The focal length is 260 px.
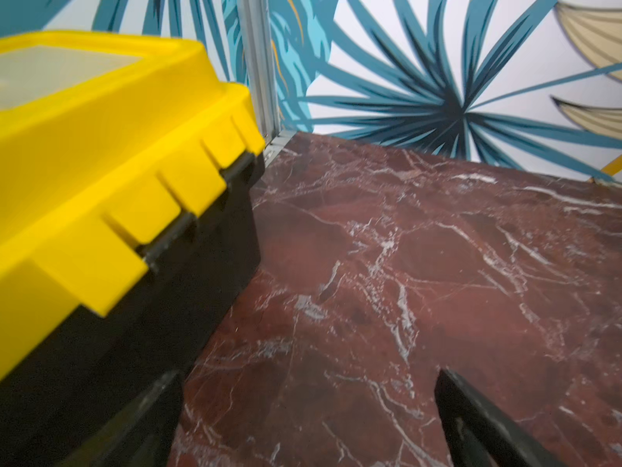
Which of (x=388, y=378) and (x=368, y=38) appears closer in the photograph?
(x=388, y=378)

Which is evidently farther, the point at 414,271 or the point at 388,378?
the point at 414,271

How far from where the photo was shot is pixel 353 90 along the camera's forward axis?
41.3 centimetres

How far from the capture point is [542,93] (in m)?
0.34

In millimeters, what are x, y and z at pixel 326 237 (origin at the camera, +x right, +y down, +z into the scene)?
(17, 4, 293)

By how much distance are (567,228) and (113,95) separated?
416mm

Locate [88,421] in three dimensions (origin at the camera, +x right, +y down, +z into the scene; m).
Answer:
(-0.100, 0.079, 0.116)

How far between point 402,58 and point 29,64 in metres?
0.39

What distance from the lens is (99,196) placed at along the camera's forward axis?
9.5cm

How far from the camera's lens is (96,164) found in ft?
0.32

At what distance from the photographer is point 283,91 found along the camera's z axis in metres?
0.46

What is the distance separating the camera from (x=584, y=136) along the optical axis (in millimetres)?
346

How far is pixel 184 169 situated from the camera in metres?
0.12

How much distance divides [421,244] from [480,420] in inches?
8.92

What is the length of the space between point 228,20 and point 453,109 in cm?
34.0

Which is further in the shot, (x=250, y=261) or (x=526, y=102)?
(x=526, y=102)

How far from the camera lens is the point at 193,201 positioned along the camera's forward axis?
125 millimetres
